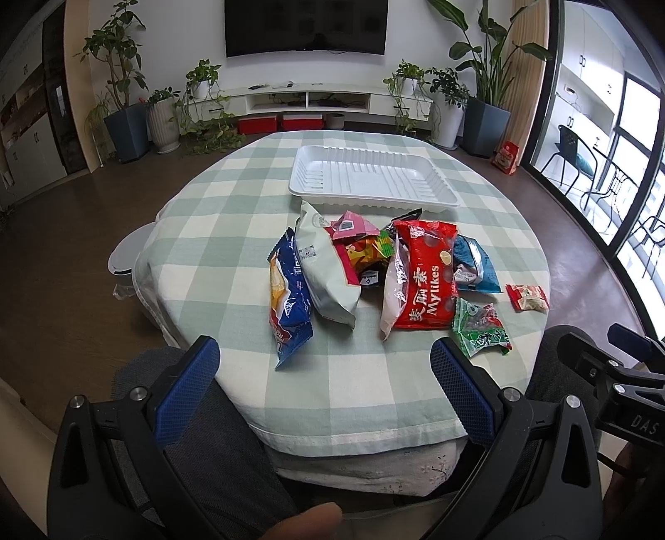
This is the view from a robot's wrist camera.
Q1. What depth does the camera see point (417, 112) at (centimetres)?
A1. Point (417, 112) sits about 189.4 cm away.

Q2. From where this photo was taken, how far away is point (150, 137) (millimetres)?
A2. Roughly 2081 mm.

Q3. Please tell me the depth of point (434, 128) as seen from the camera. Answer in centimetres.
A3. It's about 203.8 cm away.

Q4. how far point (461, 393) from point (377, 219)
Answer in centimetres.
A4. Best guess: 34.9 cm.

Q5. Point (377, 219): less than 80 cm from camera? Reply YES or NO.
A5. YES

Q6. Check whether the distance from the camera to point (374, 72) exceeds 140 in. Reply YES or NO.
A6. NO

